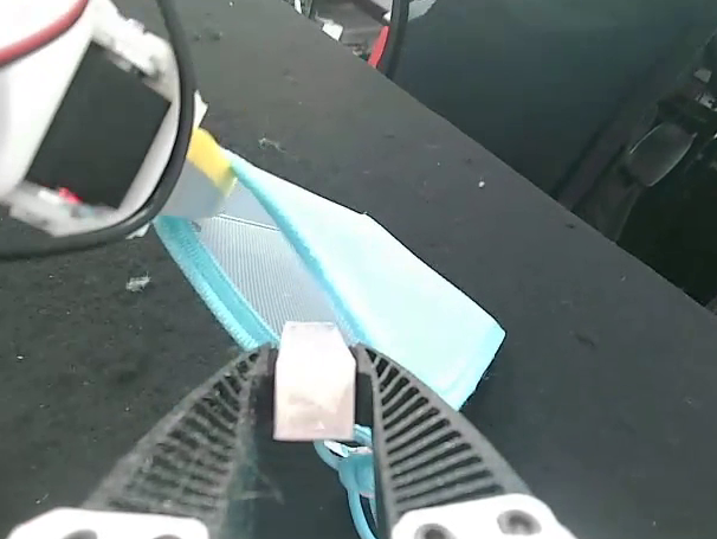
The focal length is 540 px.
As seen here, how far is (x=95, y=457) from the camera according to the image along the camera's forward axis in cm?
22.9

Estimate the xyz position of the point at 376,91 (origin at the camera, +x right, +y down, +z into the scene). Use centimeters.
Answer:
(1.7, -16.7, 50.5)

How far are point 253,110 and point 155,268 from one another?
0.606ft

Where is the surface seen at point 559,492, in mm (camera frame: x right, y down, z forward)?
(105, 116, 285)

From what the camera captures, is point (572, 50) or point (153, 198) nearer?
point (153, 198)

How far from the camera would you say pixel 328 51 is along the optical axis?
533 mm

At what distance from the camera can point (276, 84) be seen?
1.529 feet

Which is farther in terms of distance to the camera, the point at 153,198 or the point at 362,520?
the point at 362,520

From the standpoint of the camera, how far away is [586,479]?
0.968ft

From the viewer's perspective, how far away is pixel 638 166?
2.853 feet

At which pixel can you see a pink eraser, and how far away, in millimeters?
[315,380], 121 millimeters

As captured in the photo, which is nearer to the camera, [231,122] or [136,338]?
[136,338]

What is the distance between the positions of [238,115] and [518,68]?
0.53 m

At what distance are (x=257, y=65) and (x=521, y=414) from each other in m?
0.36

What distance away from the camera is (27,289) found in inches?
10.65

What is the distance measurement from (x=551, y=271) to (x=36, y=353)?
33.4cm

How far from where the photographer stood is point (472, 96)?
865 millimetres

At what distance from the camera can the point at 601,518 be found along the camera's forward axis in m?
0.28
